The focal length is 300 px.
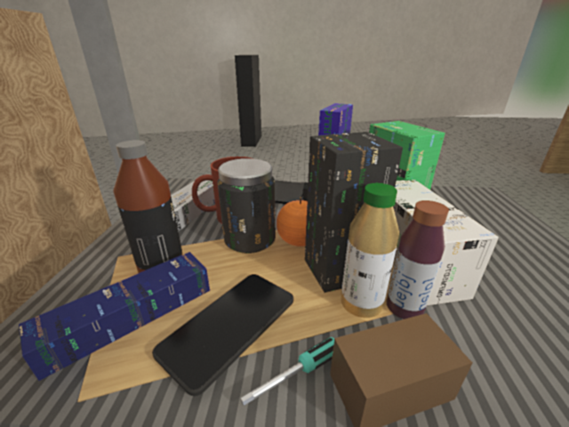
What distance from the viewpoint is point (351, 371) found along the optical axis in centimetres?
22.7

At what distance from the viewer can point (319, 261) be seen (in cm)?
36.7

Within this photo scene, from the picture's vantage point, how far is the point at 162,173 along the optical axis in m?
2.441

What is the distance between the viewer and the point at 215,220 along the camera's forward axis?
52.8 cm

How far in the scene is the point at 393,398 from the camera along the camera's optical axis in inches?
8.71

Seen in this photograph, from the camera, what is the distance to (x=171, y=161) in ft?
8.837

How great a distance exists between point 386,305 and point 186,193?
1.248ft

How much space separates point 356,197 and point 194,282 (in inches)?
8.30

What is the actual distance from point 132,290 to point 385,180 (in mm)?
296

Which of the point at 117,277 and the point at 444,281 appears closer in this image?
the point at 444,281

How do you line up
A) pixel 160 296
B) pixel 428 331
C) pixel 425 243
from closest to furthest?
pixel 428 331 < pixel 425 243 < pixel 160 296

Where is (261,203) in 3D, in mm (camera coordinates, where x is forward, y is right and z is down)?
(401, -31, -14)

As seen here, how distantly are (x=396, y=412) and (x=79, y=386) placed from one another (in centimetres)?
27.6

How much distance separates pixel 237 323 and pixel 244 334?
0.016 m

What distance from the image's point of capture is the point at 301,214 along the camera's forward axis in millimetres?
419

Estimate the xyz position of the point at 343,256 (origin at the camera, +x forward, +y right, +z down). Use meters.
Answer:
(0.348, 0.070, 0.051)

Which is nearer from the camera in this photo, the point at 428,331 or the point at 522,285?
the point at 428,331

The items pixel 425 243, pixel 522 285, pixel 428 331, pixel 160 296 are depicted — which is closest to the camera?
pixel 428 331

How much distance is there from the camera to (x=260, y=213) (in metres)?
0.408

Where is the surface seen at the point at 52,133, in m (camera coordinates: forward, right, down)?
(0.598, -0.470, -0.161)

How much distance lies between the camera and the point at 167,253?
15.03 inches

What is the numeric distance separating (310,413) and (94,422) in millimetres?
177

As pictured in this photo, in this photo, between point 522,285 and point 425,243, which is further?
point 522,285
